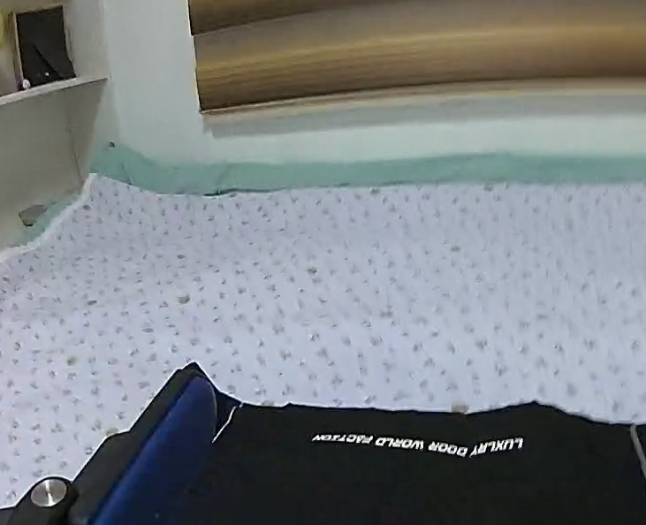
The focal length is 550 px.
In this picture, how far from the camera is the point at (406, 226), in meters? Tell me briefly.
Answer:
The point at (406, 226) appears at a camera distance of 0.977 meters.
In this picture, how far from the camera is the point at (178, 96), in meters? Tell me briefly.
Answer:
The point at (178, 96) appears at a camera distance of 1.300 meters.
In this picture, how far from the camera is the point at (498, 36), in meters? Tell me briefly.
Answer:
The point at (498, 36) appears at a camera distance of 0.970 meters.
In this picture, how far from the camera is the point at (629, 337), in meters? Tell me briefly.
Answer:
The point at (629, 337) appears at a camera distance of 0.597 meters.
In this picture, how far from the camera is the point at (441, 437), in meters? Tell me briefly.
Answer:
The point at (441, 437) appears at a camera distance of 0.425 meters.
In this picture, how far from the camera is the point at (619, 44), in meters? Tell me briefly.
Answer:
The point at (619, 44) appears at a camera distance of 0.885 meters.
